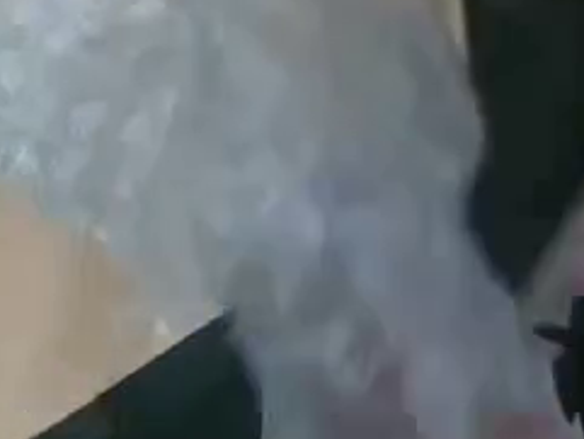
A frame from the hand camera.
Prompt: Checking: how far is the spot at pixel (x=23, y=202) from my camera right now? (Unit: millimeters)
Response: 229

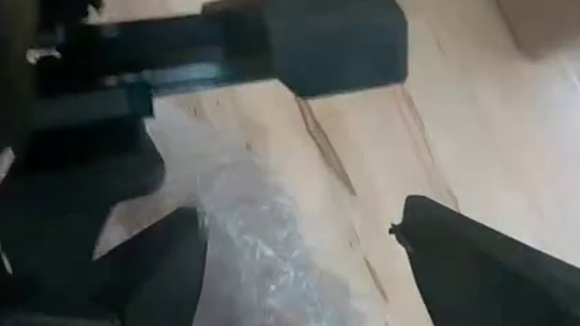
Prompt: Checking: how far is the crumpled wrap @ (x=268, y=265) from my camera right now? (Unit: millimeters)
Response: 231

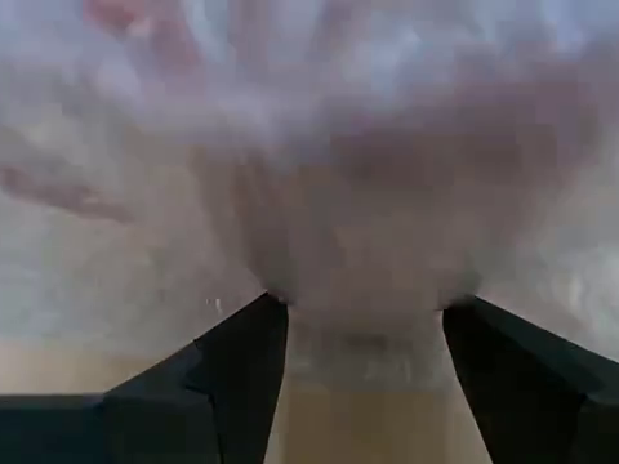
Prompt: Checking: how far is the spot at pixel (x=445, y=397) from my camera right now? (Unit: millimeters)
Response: 112

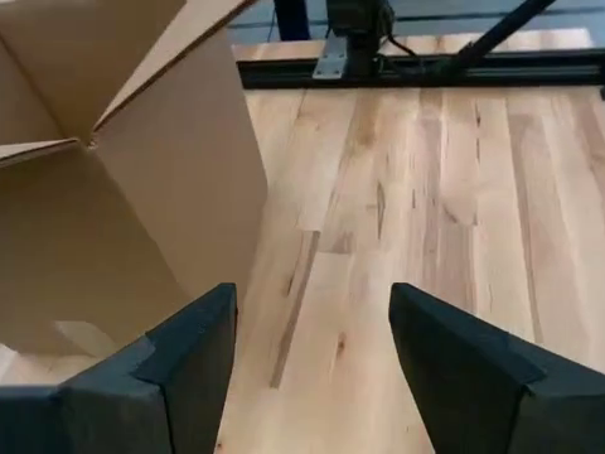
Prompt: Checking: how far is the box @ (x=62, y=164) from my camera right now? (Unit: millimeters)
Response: 210

